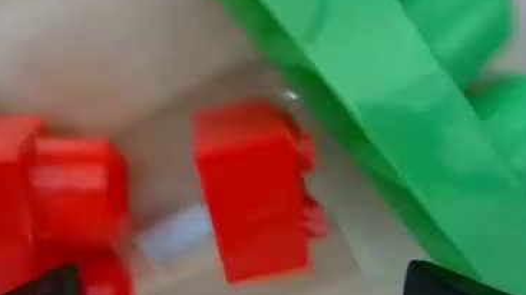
Right now, the red brick is 2.6 cm from the gripper tips.
